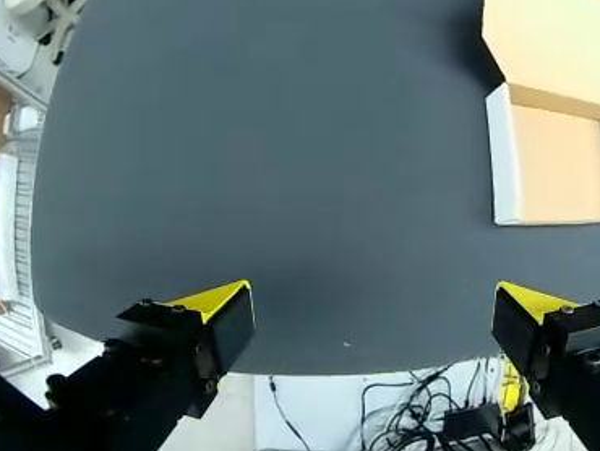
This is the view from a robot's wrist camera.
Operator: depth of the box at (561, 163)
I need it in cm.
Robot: Depth: 30.4 centimetres.
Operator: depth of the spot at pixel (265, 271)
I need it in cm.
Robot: Depth: 30.9 centimetres.
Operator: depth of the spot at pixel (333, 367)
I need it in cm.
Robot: Depth: 30.4 centimetres.
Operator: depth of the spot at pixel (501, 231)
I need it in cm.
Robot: Depth: 30.5 centimetres.
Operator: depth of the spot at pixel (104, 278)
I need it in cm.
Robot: Depth: 31.2 centimetres.
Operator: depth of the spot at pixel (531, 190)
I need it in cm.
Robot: Depth: 30.4 centimetres.
